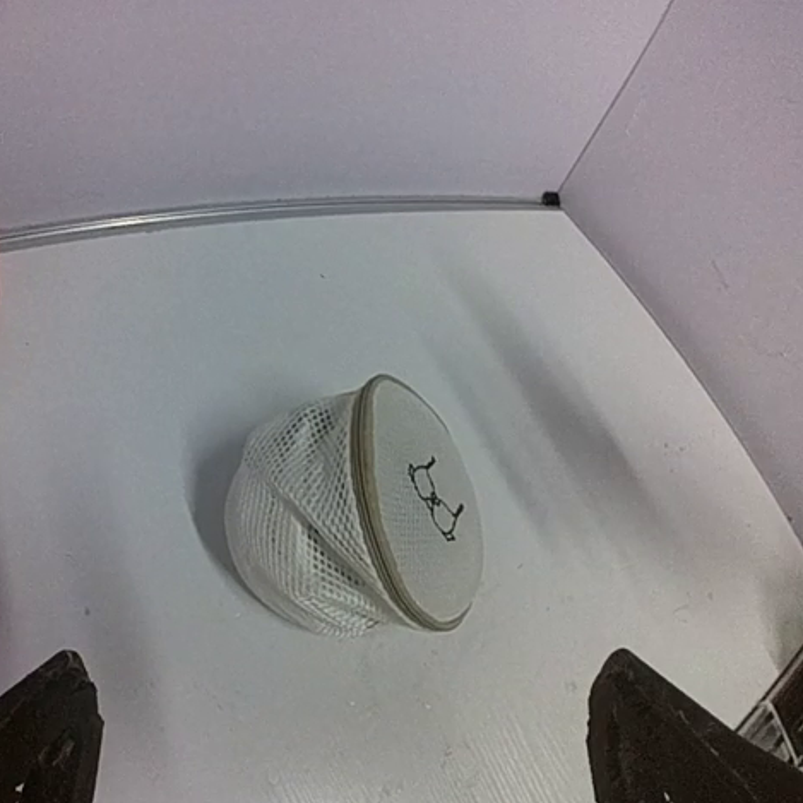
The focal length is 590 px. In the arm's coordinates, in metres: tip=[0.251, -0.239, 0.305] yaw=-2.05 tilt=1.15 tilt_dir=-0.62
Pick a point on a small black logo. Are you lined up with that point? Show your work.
Small black logo: at (442, 514)
Where the gripper would land if lowered vertically: (206, 760)
Gap right in the image: about 0.123 m
Gap up in the image: about 0.151 m
Image right, in the arm's axes = (cos(yaw), sin(yaw)) = (cos(-2.05), sin(-2.05)) = (-0.461, -0.887)
Image up, in the arm's axes = (-sin(yaw), cos(yaw)) = (0.887, -0.461)
Move = gap right * image right + gap up * image up = 0.123 * (-0.461, -0.887) + 0.151 * (0.887, -0.461) = (0.077, -0.179) m
New position = tip + move = (0.251, -0.239) + (0.077, -0.179) = (0.328, -0.418) m
Distance to move = sqrt(0.077^2 + (-0.179)^2) = 0.195 m
Lined up (within 0.02 m)? 0.195 >= 0.02, so no
